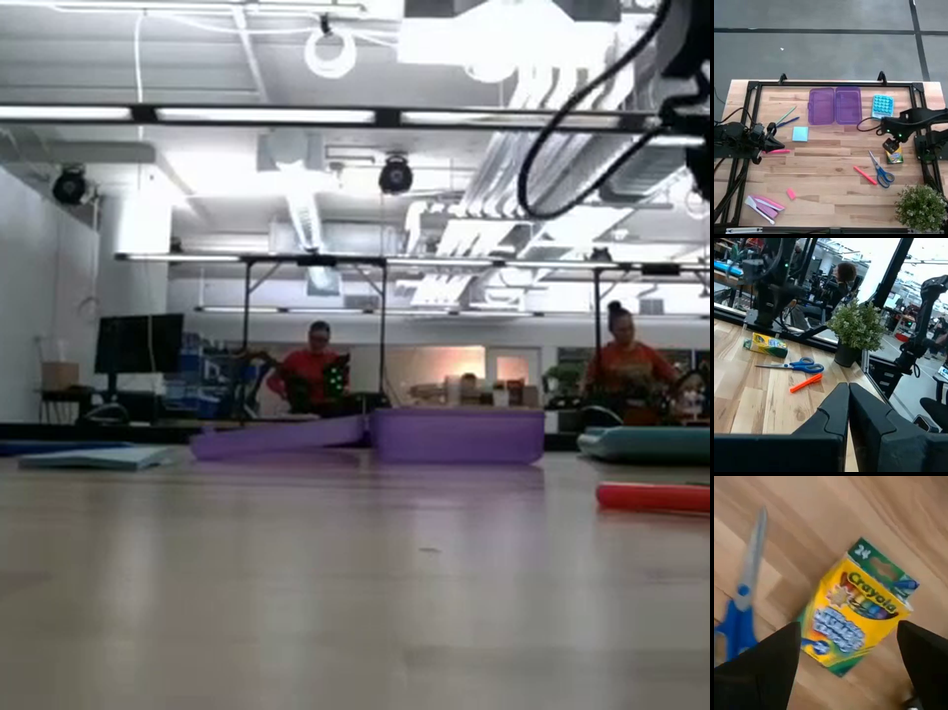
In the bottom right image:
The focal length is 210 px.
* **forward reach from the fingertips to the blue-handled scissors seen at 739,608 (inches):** 4.0
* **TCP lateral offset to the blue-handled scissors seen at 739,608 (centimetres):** left: 10.6
